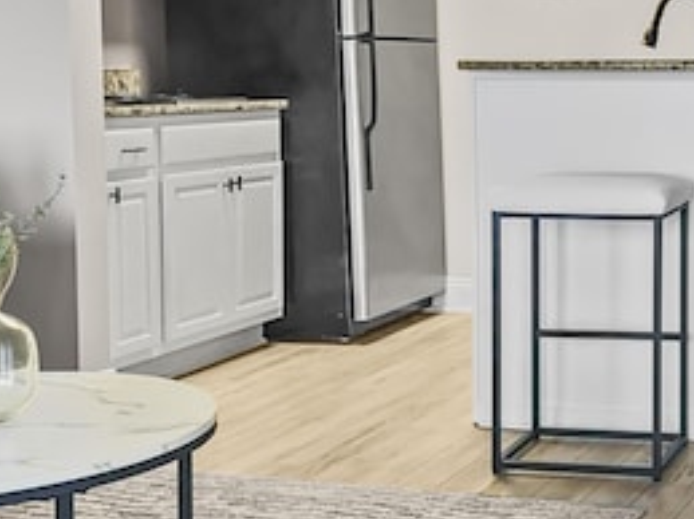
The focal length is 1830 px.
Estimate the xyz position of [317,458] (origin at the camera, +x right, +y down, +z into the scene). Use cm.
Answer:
(-8, 52, 476)

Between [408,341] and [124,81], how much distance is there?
1.41 metres

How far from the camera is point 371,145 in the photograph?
6.78 meters

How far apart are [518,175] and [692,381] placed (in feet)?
2.42

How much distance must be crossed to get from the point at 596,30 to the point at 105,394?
14.9 ft

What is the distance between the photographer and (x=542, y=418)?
498 cm

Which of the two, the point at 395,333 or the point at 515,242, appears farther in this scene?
the point at 395,333

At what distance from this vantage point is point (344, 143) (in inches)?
265

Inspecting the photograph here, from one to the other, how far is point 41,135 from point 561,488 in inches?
69.3

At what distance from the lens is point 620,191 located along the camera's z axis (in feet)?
14.6

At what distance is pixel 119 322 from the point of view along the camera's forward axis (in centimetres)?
559

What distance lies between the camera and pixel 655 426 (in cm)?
440

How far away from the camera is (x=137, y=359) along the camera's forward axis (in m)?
5.71

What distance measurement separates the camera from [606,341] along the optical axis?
15.9 feet

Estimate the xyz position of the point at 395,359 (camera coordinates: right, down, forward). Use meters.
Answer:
(0.17, 0.35, 6.38)

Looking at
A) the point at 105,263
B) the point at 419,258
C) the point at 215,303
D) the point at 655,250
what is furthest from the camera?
the point at 419,258

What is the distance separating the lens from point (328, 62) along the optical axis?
22.0ft

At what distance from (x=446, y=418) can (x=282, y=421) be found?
475 mm

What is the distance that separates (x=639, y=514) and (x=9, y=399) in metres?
1.74

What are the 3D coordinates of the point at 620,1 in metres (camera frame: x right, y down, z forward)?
(1.09, -1.03, 7.29)

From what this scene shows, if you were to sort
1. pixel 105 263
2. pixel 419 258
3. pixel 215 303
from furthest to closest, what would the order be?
pixel 419 258, pixel 215 303, pixel 105 263

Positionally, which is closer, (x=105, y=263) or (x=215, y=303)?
(x=105, y=263)

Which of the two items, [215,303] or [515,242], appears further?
[215,303]
